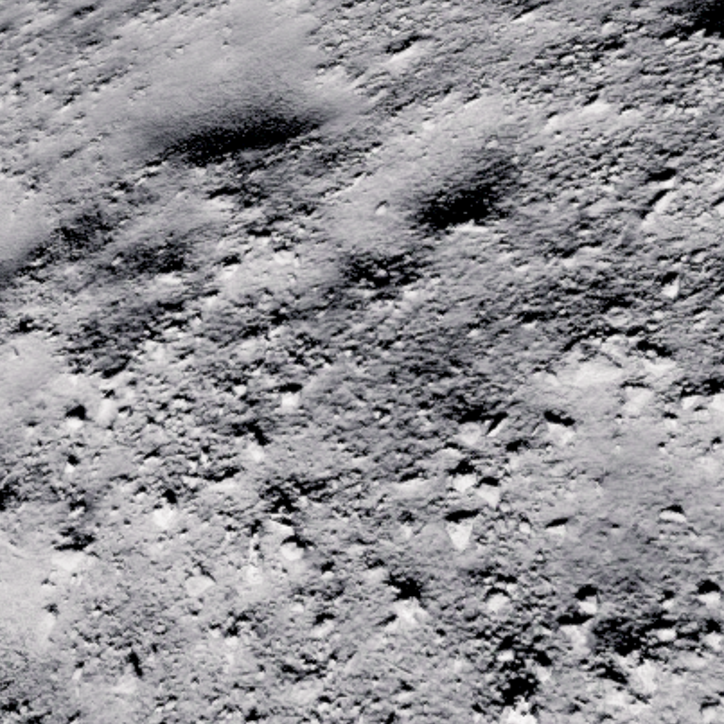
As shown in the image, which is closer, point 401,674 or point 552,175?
point 401,674

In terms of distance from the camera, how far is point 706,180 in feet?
5.59

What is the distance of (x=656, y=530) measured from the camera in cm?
134

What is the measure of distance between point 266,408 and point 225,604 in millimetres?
603

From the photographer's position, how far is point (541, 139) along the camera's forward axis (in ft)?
6.75

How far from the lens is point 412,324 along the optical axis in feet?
6.31

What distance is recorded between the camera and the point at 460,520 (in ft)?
5.11

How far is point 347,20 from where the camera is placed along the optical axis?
9.77 feet

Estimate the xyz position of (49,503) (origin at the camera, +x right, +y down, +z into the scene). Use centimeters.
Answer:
(-111, 50, 221)

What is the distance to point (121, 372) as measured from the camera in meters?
2.38

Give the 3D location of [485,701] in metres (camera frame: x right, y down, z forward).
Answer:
(0.29, 0.76, 1.34)

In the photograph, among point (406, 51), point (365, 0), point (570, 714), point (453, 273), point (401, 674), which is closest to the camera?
point (570, 714)

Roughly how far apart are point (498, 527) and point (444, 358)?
548 mm

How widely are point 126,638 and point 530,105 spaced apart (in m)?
2.30

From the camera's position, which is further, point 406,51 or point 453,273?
point 406,51

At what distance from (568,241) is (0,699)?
7.44ft

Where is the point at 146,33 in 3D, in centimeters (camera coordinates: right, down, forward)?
(-144, -223, 387)

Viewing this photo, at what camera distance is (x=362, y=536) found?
166cm

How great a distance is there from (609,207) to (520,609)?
1258 millimetres

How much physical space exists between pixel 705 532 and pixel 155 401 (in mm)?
1831

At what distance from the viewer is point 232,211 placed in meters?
2.58

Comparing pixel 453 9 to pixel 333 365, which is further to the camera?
pixel 453 9

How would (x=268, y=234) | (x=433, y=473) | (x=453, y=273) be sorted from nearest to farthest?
(x=433, y=473), (x=453, y=273), (x=268, y=234)
